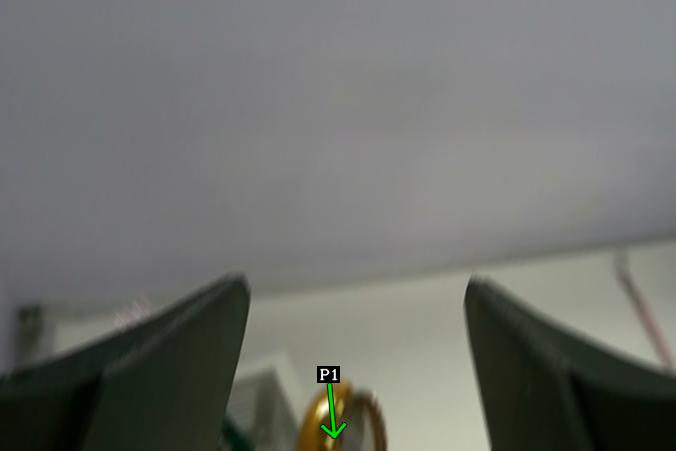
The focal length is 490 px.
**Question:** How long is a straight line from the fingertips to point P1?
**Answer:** 21.4 cm

